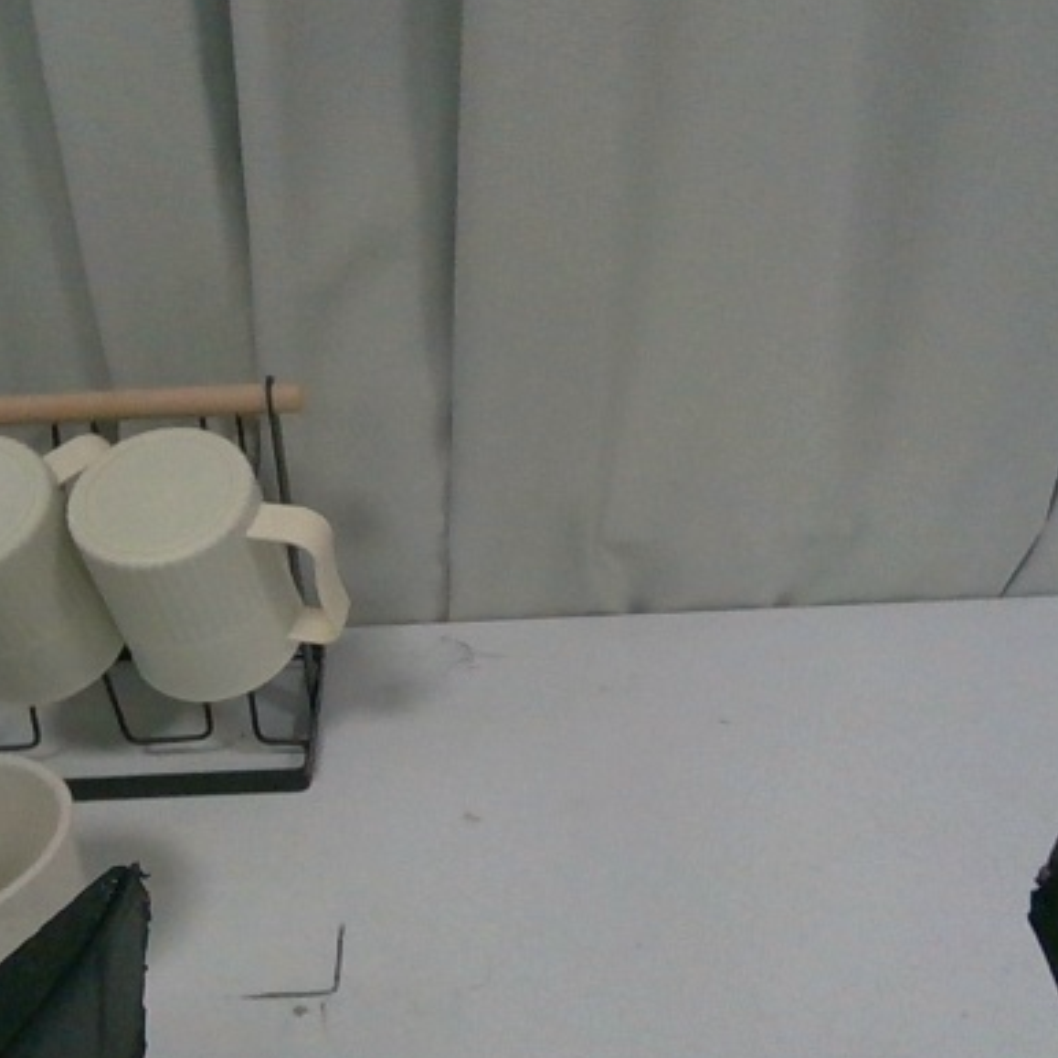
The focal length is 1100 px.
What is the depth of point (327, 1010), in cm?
40.6
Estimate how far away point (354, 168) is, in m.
0.483
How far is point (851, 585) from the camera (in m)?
0.637
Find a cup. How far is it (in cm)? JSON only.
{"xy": [174, 530], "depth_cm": 41.8}
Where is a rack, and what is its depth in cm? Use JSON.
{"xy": [179, 757], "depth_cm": 53.1}
